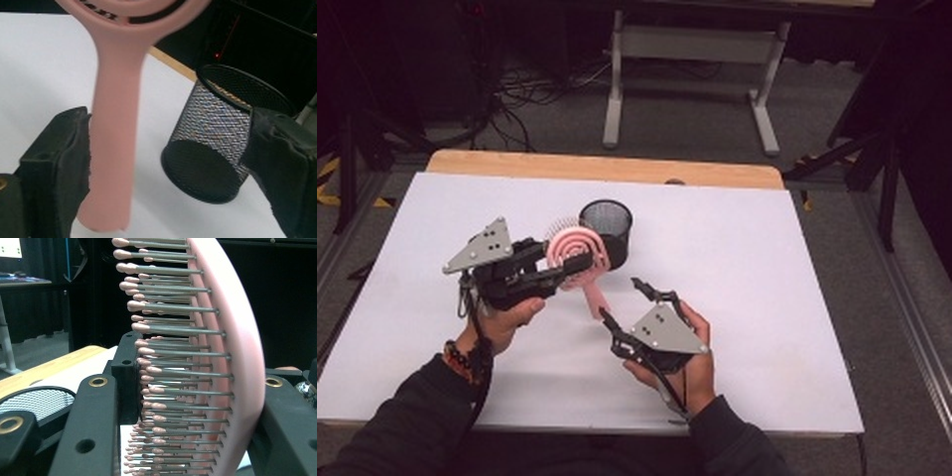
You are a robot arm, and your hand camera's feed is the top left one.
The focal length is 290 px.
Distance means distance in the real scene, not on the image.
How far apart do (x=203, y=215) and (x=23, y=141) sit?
16.5 centimetres

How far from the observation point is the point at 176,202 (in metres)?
0.252

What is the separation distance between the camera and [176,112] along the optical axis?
15.34 inches

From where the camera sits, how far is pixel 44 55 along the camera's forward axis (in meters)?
0.387

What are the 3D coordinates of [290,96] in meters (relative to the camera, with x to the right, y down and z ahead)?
(0.748, -0.131, 1.685)

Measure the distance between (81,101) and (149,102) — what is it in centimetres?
9.5

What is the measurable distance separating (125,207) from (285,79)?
1.723 meters

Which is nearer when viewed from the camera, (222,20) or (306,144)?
(306,144)

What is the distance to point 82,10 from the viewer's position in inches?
4.75

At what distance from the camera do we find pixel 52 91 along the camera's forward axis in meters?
0.323

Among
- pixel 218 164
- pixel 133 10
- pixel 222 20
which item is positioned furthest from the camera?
pixel 222 20

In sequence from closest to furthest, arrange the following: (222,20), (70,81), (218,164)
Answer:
(218,164) → (70,81) → (222,20)

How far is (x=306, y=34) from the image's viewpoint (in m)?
1.046

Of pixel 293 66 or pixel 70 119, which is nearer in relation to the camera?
pixel 70 119

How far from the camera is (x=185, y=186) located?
0.264 meters

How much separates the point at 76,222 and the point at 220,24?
1943mm

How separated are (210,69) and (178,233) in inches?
5.63

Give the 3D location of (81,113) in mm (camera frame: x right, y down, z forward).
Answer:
(-25, -2, 93)

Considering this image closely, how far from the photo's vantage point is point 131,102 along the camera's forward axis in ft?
0.448

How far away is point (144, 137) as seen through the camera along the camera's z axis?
0.314 meters

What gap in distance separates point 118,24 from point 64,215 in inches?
3.18

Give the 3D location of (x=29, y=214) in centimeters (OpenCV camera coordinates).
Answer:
(-3.0, 2.2, 6.7)

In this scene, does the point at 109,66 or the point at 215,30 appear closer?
the point at 109,66
